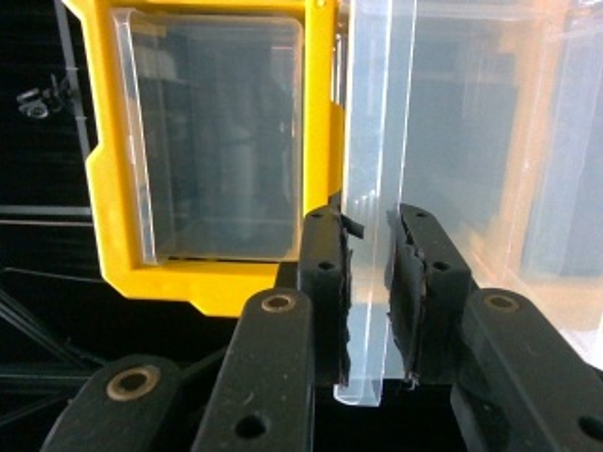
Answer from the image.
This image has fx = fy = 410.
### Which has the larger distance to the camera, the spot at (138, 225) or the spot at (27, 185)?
The spot at (27, 185).

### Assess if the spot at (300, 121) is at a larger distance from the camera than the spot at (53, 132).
No.

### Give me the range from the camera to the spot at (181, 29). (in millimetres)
186 millimetres.

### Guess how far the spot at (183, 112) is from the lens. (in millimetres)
197 millimetres.

